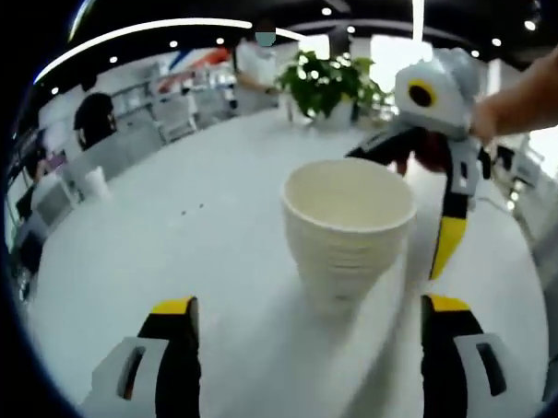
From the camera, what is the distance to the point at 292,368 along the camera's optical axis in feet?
0.38

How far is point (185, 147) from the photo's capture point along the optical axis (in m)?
0.65

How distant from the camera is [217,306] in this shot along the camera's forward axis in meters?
0.17

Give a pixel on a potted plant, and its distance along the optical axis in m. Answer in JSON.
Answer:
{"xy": [332, 81], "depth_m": 0.498}

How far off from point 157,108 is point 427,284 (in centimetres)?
512.7

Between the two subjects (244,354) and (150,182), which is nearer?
(244,354)

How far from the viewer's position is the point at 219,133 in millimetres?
754

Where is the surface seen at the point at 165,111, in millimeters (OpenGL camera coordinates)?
(-1575, 1299, -2095)

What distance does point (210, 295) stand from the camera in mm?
180

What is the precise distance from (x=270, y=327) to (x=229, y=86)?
565.9 centimetres

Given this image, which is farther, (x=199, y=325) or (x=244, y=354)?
(x=199, y=325)

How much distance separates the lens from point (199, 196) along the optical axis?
0.34m

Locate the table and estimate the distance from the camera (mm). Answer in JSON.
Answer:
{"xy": [173, 256], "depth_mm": 227}

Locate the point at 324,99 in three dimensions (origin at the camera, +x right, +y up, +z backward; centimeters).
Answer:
(13.4, 35.2, -54.8)

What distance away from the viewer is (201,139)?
0.71 metres

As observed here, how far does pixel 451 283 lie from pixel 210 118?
213.3 centimetres

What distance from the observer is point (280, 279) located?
0.621 feet

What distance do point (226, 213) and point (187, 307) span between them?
0.21 metres

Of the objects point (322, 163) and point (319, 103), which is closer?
point (322, 163)
